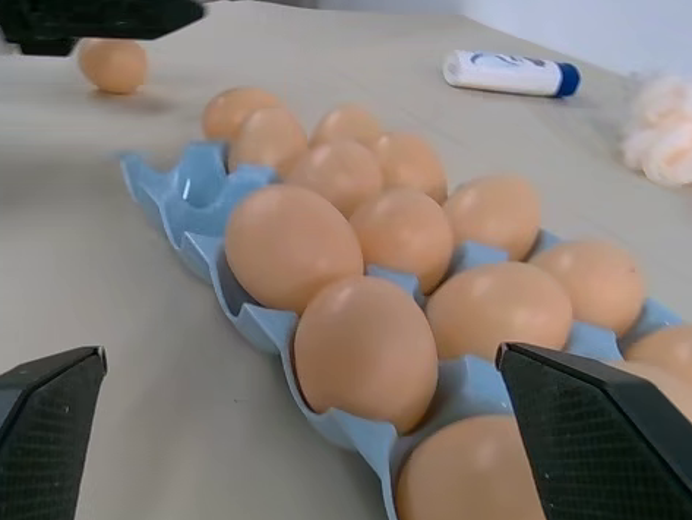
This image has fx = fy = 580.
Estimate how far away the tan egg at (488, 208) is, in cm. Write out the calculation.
Physical span ≈ 3.9 cm
Endpoints: (449, 196), (538, 225)
Apparent span = √((538 - 449)² + (225 - 196)²) = 94 px
Depth = focal length · physical span / apparent span = 580 · 3.9 / 94 = 24.1 cm
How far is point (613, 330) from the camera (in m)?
0.202
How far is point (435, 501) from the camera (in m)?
0.138
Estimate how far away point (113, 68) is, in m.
0.403
